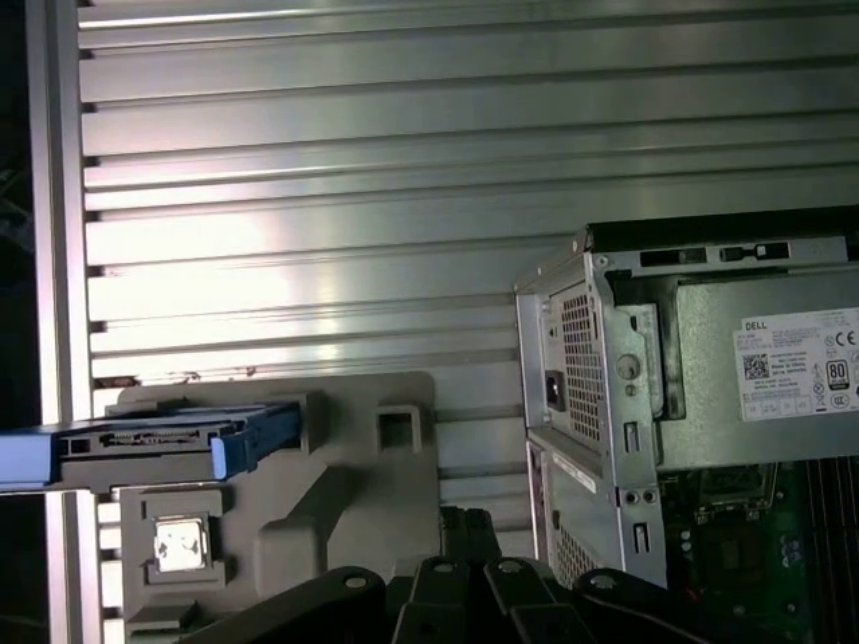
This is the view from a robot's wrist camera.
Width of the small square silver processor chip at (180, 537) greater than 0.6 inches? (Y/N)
Y
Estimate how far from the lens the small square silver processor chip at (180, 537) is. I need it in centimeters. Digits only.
34.7
